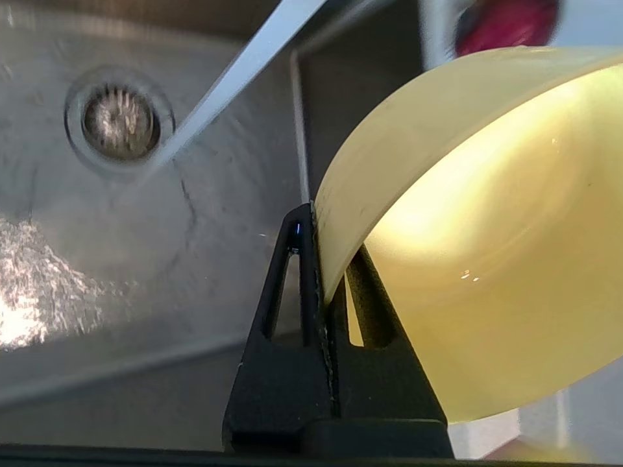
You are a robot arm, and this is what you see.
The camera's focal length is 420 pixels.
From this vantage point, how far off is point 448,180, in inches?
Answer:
6.6 in
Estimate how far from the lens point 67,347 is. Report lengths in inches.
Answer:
15.7 in
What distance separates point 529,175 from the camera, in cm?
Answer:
16.5 cm
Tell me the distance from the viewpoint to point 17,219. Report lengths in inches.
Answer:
14.9 in
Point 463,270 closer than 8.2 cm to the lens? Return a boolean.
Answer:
false
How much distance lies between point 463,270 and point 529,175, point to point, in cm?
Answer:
4.5 cm
